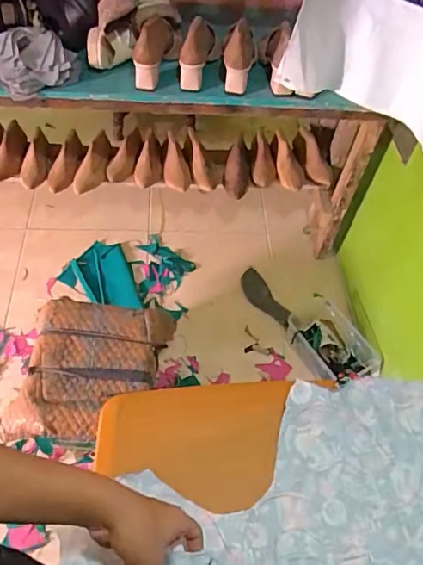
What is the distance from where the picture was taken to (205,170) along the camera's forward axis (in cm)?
148.9

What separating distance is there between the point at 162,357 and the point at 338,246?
68.3cm

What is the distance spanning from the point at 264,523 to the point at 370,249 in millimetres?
1178

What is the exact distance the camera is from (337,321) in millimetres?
1479

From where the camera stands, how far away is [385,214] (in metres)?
1.47

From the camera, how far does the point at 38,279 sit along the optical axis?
1.58 metres

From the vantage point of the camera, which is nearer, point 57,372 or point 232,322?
point 57,372

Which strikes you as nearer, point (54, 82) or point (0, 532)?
point (0, 532)

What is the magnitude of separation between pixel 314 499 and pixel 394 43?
99.5 centimetres

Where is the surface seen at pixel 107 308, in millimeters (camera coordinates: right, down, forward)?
(-252, 63, 1216)

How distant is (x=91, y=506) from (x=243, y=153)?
4.597 feet

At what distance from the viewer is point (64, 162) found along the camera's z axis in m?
1.53

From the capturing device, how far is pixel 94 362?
1.12 m

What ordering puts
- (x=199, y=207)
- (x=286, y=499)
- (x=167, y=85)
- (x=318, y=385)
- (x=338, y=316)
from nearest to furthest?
(x=286, y=499)
(x=318, y=385)
(x=167, y=85)
(x=338, y=316)
(x=199, y=207)

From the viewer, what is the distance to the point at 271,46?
4.017ft

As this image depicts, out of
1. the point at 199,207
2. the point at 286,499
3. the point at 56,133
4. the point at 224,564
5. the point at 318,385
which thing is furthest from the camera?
the point at 56,133

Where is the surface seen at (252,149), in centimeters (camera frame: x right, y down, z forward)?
(13.5, -43.9, 166.0)

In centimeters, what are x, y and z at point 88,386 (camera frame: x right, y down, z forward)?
(-26.1, 22.1, 107.8)

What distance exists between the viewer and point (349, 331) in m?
1.46

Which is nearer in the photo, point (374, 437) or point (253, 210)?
point (374, 437)

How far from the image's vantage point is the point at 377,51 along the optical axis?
45.34 inches

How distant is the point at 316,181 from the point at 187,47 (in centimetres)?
67.5

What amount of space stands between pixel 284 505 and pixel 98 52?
1000 millimetres
